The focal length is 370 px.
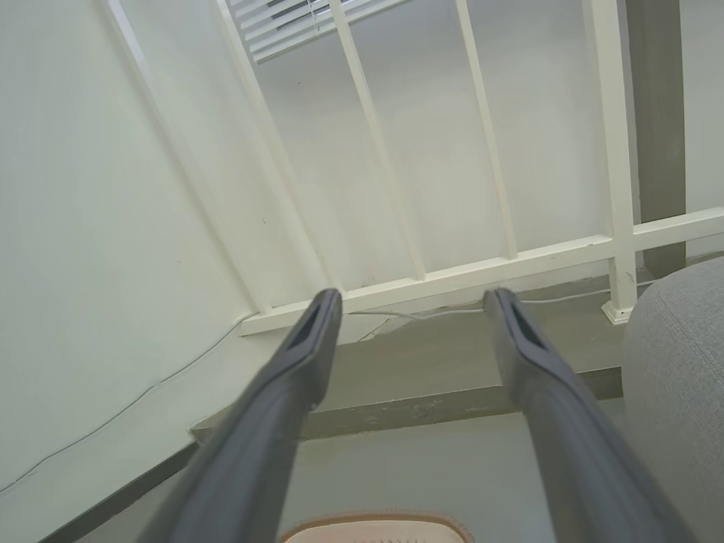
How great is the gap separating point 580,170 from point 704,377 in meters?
0.69

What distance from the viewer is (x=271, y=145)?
722mm

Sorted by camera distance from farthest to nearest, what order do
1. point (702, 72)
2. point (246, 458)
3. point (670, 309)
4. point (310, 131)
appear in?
1. point (310, 131)
2. point (702, 72)
3. point (670, 309)
4. point (246, 458)

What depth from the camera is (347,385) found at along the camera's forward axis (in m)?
0.84

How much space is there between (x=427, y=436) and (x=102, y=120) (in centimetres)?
86.9

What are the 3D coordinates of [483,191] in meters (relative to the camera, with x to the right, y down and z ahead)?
(0.310, -0.201, 0.907)

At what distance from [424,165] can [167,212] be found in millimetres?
588

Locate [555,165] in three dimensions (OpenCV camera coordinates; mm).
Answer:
(471, -257, 846)

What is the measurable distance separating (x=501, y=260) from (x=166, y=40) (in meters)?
0.81

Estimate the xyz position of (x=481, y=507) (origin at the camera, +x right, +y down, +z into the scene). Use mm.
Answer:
(185, 365, 547)

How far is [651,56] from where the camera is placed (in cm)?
68.0

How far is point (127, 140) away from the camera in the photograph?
2.498 ft

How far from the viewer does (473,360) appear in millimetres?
754

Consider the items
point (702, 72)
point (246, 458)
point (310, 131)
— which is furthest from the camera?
point (310, 131)

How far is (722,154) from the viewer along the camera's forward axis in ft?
2.21

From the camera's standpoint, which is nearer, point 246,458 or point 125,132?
point 246,458

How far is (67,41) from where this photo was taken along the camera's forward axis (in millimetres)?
696

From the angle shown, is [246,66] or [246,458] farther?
[246,66]

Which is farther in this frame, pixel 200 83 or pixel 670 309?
pixel 200 83

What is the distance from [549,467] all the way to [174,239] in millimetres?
877

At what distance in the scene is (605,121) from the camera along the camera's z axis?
1.854ft

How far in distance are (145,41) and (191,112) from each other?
0.15m

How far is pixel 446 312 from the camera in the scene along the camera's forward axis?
3.197ft
